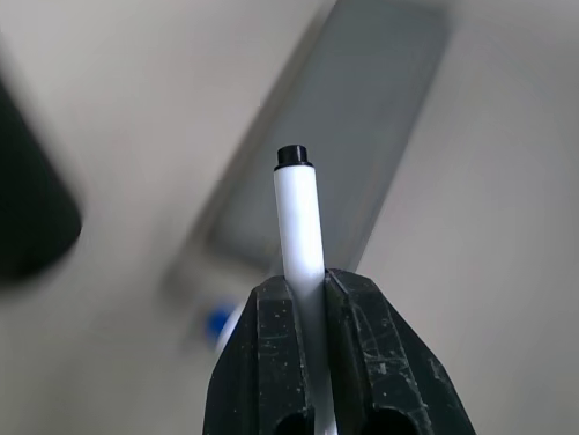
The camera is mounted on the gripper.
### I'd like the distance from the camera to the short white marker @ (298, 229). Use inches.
Roughly 3.7 inches

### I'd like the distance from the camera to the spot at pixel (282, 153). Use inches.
Roughly 3.9 inches

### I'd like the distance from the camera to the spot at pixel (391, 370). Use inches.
Roughly 2.5 inches

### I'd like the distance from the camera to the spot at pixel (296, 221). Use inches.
Roughly 3.8 inches

